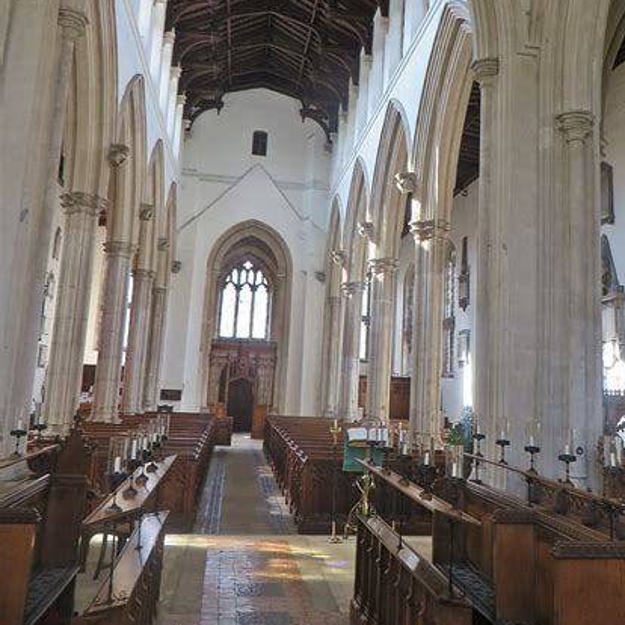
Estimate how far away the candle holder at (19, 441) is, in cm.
553.1
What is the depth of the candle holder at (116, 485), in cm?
437.5
